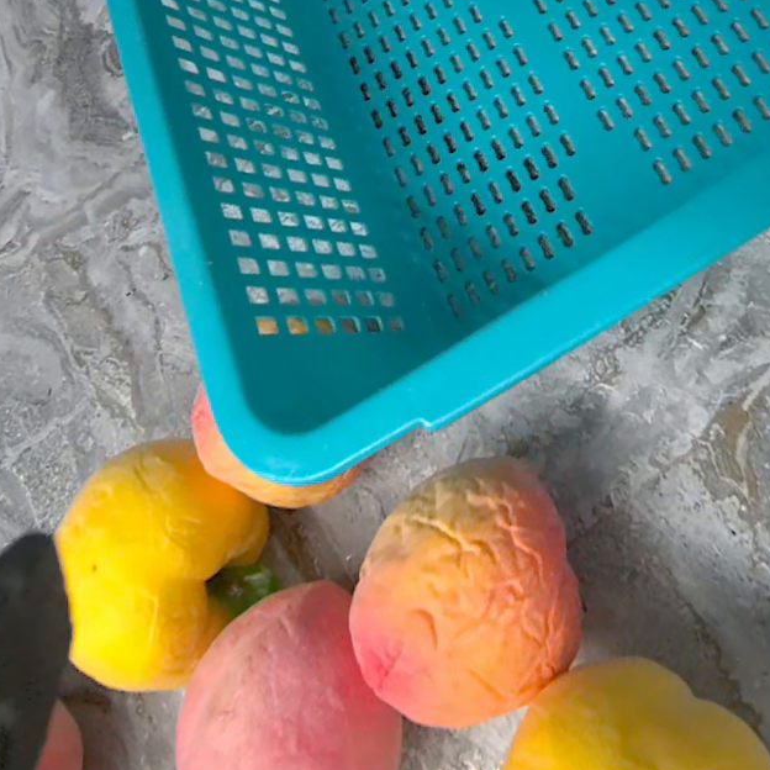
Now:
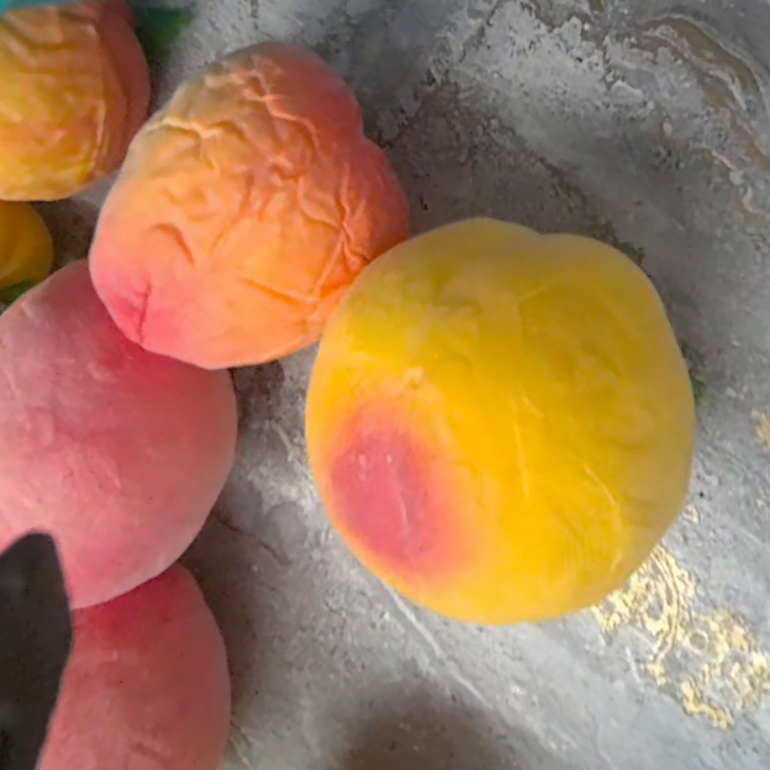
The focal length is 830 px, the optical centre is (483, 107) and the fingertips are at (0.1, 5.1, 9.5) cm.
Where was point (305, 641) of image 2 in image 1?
out of view
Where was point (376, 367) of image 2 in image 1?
out of view
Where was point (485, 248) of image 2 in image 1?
[660, 710]
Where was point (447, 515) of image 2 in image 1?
out of view
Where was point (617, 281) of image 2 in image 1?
out of view
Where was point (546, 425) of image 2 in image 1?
out of view
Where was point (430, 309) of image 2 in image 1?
[619, 759]
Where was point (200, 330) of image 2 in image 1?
[426, 697]
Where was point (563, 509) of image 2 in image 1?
out of view
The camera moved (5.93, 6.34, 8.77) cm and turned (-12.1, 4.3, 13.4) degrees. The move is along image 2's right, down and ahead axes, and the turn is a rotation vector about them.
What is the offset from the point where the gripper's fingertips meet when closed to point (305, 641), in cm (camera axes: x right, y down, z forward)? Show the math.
Match in image 1: out of view, so can't triangulate
Depth ≈ 24.2 cm
Right of the camera ≈ -5.2 cm
Down from the camera ≈ 14.5 cm
Offset = (right, down, depth) − fingertips = (-5.2, 14.5, 24.2) − (0.1, 5.1, 9.5) = (-5.3, 9.4, 14.7) cm
If I closed now, would that point be between the fingertips? no
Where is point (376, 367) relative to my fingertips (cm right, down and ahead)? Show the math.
Match in image 1: out of view, so can't triangulate
Depth ≈ 15.9 cm
Right of the camera ≈ -2.0 cm
Down from the camera ≈ 4.6 cm
Offset = (right, down, depth) − fingertips = (-2.0, 4.6, 15.9) − (0.1, 5.1, 9.5) = (-2.1, -0.5, 6.4) cm
If I closed now, would that point be between the fingertips? no
